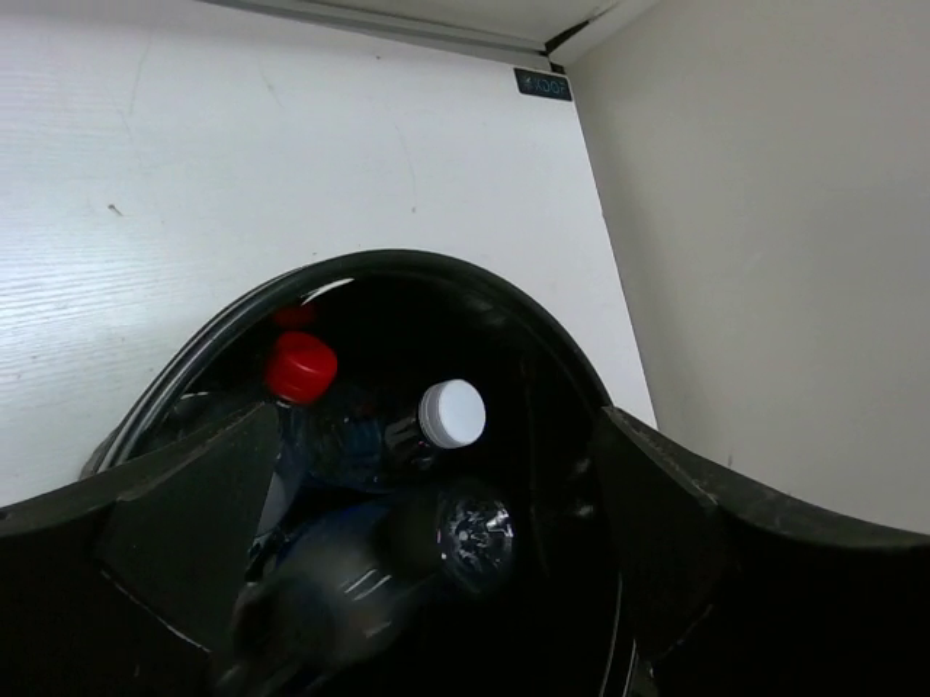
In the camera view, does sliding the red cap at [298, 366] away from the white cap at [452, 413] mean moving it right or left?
left
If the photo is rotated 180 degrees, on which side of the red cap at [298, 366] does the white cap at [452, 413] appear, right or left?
left
